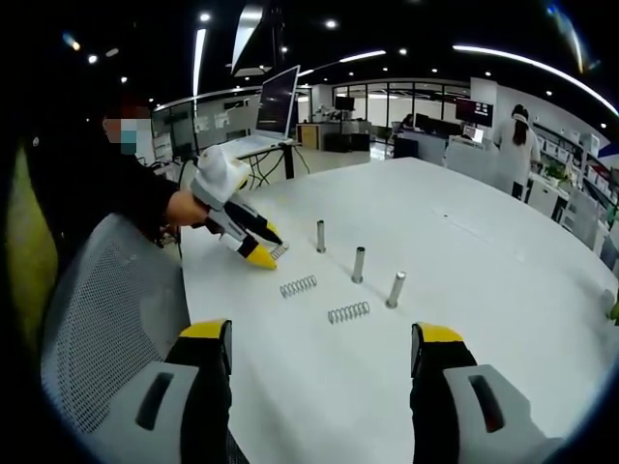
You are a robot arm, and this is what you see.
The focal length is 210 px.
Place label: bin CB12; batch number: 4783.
Q1. How far away from the viewer does the point at <323, 95> sit? Use a full sentence.
A1. The distance between the lens and the point at <323, 95> is 519.3 cm.

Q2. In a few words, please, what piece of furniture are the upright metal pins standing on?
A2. The white table.

Q3. between the point at <238, 285> and the point at <447, 97> which is further from camera
Use a full sentence.
A3. Of the two, the point at <238, 285> and the point at <447, 97>, the farther is the point at <447, 97>.

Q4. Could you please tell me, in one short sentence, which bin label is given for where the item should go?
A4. The item should go in bin CB12.

Q5. Give the 3D distance separating the pins @ <358, 264> and the point at <468, 258>. Use a full sentence.
A5. As the crow flies, the pins @ <358, 264> to the point at <468, 258> is 24.1 cm.

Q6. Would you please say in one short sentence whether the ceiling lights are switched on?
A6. Yes, the ceiling lights are on.

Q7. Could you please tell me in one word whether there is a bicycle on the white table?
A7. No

Q8. At what distance from the camera does the pins @ <358, 264> appear? Use a full sentence.
A8. Seen from the camera, the pins @ <358, 264> lie at a depth of 28.1 cm.

